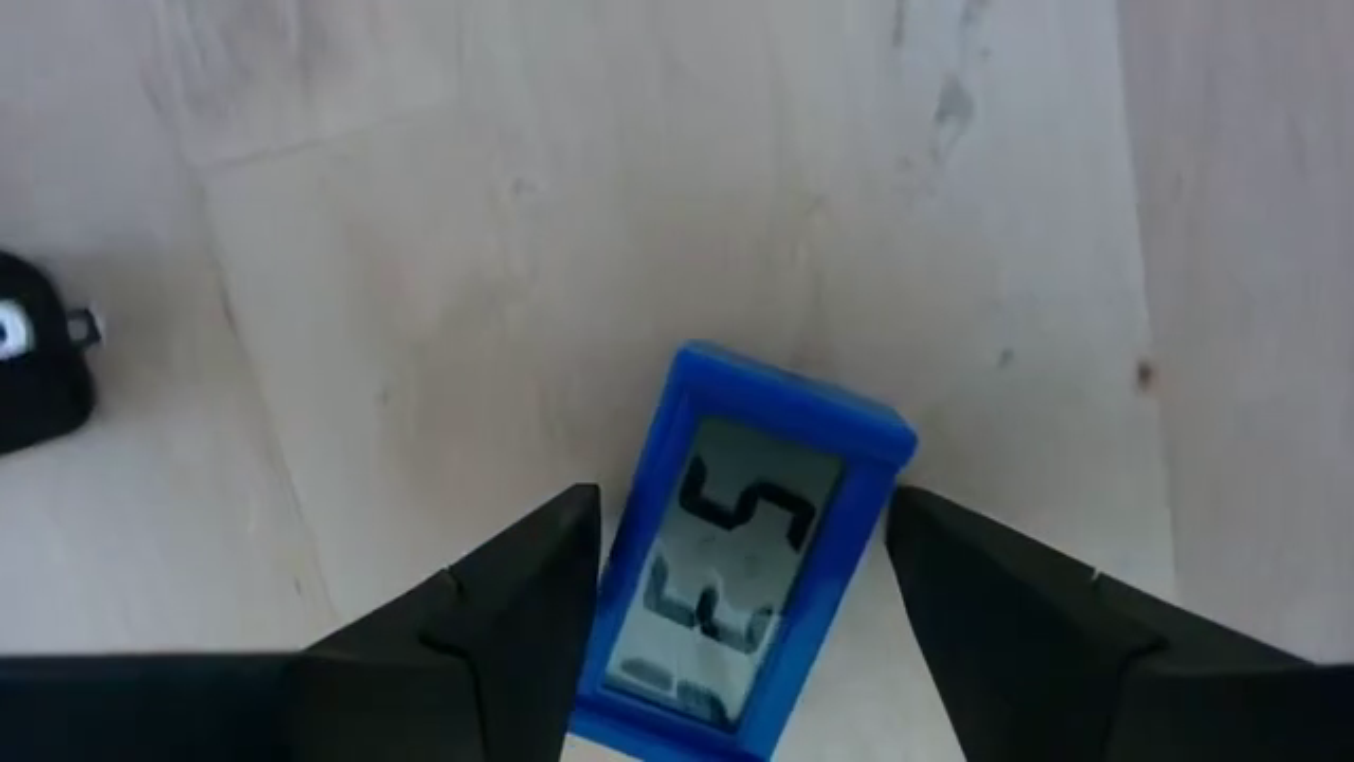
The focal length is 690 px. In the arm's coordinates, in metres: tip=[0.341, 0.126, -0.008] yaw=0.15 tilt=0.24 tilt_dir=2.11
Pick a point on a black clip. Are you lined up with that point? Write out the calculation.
Black clip: pixel (32, 382)
Where the gripper would land: (745, 509)
Gap right in the picture ≈ -0.105 m
Gap up in the picture ≈ 0.022 m
Picture right, in the arm's axes = (cos(yaw), sin(yaw)) = (cos(0.15), sin(0.15)) = (0.989, 0.149)
Picture up, in the arm's axes = (-sin(yaw), cos(yaw)) = (-0.149, 0.989)
Move = gap right * picture right + gap up * picture up = -0.105 * (0.989, 0.149) + 0.022 * (-0.149, 0.989) = (-0.107, 0.006) m
Goal = tip + move = (0.341, 0.126) + (-0.107, 0.006) = (0.234, 0.132) m
Length of the move = sqrt((-0.107)^2 + 0.006^2) = 0.107 m
Lined up (within 0.02 m)? 0.107 >= 0.02, so no
